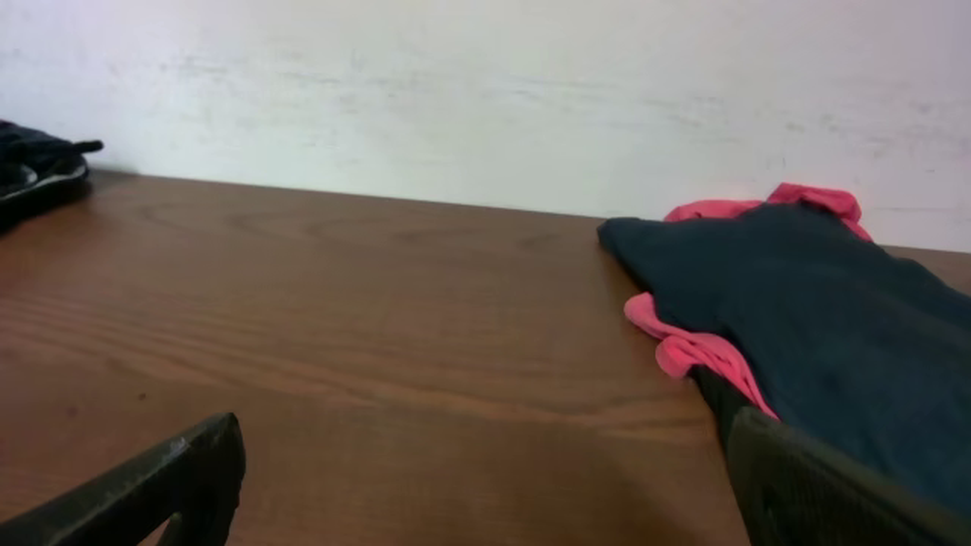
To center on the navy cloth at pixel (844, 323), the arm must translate right.
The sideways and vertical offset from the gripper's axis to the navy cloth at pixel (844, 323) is 0.26 meters right and 0.11 meters down.
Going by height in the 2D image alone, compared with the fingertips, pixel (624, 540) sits lower.
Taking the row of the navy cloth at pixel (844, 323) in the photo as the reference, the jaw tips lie below it.
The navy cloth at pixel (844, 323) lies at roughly 0.35 meters from the camera.
